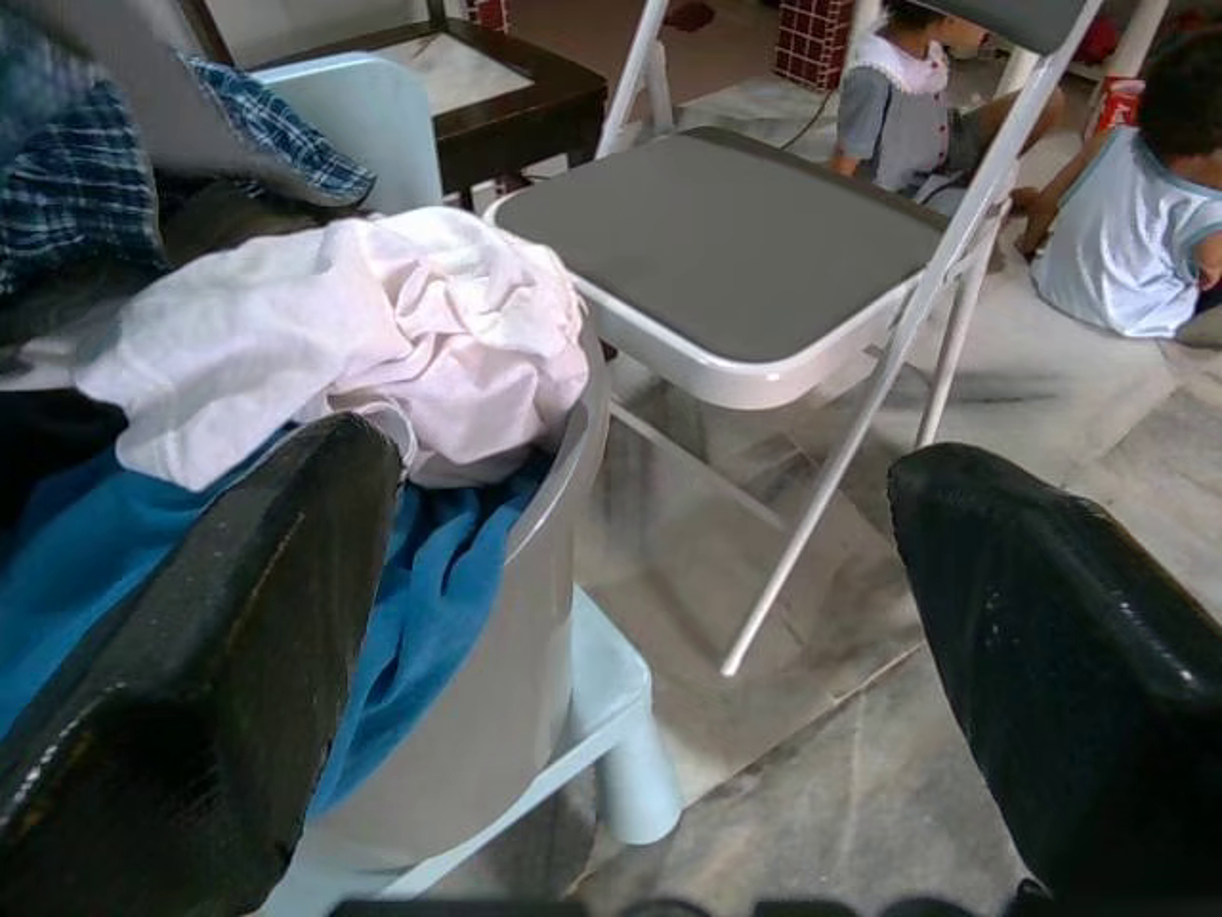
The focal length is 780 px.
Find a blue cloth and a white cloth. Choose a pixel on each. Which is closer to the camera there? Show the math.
Blue cloth: at (100, 524), depth ≈ 23.3 cm
White cloth: at (430, 323), depth ≈ 28.0 cm
Compare the depths: 23.3 < 28.0
Closer: blue cloth
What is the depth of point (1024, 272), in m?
1.346
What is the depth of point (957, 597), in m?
0.086
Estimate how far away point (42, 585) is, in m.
0.228
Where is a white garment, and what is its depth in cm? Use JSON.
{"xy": [1117, 262], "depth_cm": 116.7}
